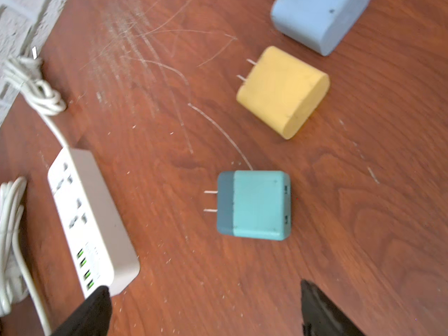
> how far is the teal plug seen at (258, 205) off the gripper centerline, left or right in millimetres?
28 mm to the right
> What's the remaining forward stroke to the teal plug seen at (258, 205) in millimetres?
approx. 58 mm
